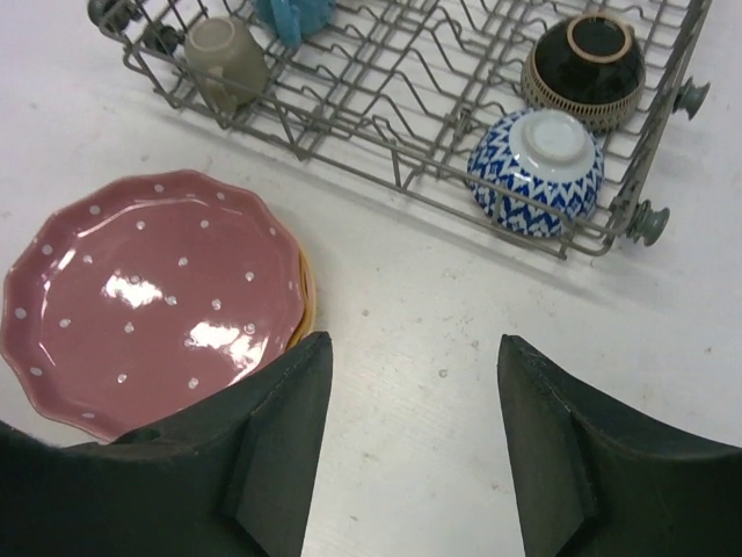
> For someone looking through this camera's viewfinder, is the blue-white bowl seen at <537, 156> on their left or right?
Right
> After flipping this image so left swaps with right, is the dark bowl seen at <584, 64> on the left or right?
Left
